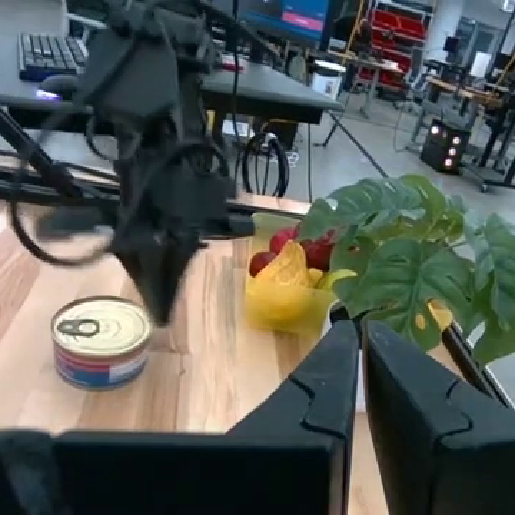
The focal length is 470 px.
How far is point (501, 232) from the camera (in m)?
0.372
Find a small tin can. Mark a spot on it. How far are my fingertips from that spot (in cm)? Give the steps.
Where the fingertips would meet: pixel (360, 338), depth ≈ 10.9 cm
Small tin can: pixel (102, 344), depth ≈ 40.0 cm
Ahead = object depth - fingertip depth = 40.0 - 10.9 = 29.1 cm
Right of the fingertips ≈ -19.4 cm
Down from the fingertips ≈ 5.5 cm
Distance = √(ahead² + right² + down²) = √(29.1² + (-19.4)² + 5.5²) = 35.4 cm
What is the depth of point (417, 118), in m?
5.921
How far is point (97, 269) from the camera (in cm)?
56.0
